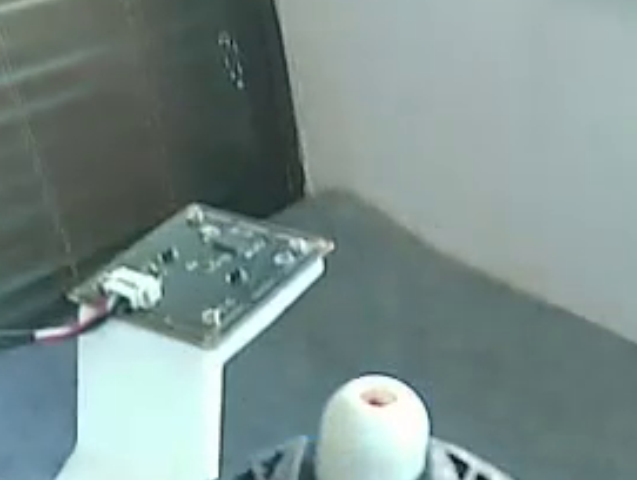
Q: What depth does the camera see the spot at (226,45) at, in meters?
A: approx. 0.745 m
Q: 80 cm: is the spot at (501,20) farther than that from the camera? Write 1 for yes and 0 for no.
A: 0
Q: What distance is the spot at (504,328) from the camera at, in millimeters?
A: approx. 645 mm
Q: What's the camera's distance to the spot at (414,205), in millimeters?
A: approx. 724 mm
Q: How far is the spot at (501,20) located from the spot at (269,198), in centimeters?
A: approx. 27.9 cm
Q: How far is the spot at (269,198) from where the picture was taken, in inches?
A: approx. 31.8 in
